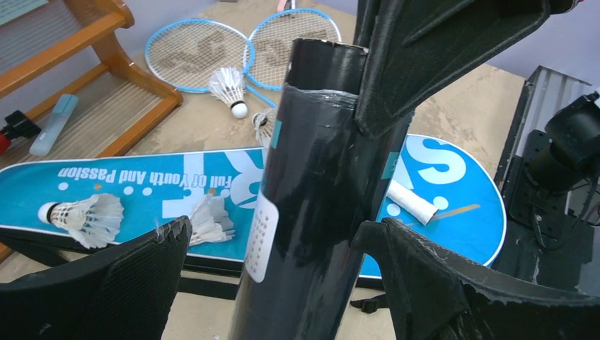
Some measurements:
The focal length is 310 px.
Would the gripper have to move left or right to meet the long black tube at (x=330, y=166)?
Right
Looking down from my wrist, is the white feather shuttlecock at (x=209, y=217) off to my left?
Yes
